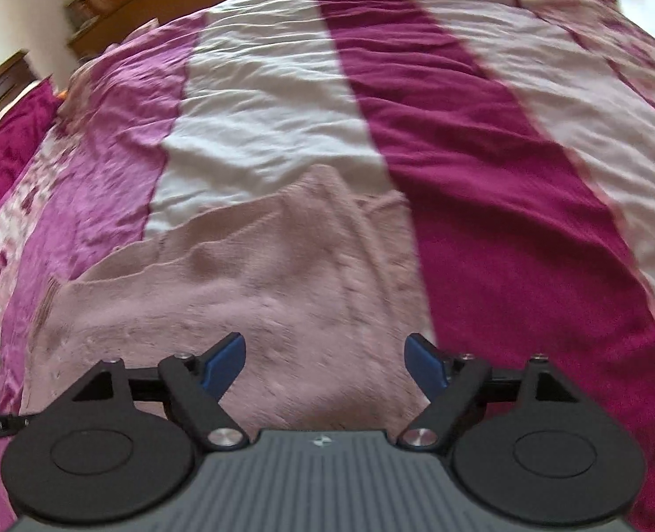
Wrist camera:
d(the surface at (x=233, y=38), the surface at (x=424, y=233))	606 mm
d(the surface at (x=361, y=9), the surface at (x=216, y=416))	689 mm
d(the surface at (x=488, y=223), the surface at (x=79, y=363))	440 mm
farther object (the surface at (x=488, y=223) | the surface at (x=79, y=363))	the surface at (x=79, y=363)
